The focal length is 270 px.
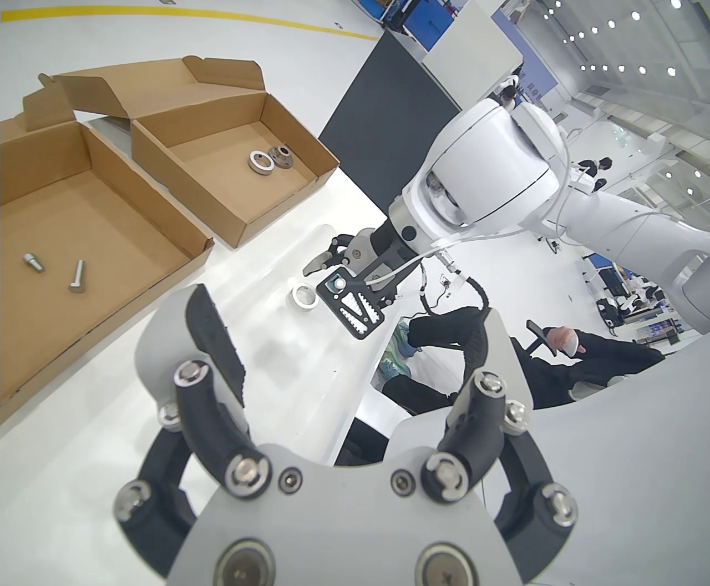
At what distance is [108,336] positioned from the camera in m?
0.288

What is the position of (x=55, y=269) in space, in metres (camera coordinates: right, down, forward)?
(-0.334, -0.031, 0.281)

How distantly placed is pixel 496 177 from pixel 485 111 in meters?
0.053

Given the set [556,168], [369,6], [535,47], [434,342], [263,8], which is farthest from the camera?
[535,47]

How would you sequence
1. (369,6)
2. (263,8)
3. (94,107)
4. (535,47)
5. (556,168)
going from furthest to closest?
(535,47)
(369,6)
(263,8)
(94,107)
(556,168)

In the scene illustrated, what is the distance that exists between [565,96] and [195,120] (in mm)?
8067

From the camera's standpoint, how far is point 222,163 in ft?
1.586

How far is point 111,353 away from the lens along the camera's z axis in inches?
11.18

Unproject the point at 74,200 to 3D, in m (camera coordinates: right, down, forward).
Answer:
(-0.355, -0.126, 0.320)

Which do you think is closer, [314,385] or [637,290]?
[314,385]

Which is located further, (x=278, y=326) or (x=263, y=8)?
(x=263, y=8)

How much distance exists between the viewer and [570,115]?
531.1 centimetres

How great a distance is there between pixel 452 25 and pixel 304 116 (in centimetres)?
157.2

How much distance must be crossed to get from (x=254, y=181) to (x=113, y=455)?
466mm

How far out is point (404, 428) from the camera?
0.488m

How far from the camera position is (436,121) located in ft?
3.158

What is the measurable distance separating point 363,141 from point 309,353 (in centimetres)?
103.8

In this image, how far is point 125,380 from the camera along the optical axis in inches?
11.08

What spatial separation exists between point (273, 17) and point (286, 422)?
3754 millimetres

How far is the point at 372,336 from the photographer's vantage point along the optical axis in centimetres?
50.9

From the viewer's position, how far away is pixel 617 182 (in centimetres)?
484.4

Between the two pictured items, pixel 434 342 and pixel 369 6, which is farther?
pixel 369 6

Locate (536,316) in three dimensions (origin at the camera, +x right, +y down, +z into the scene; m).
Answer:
(2.434, 0.255, 3.325)
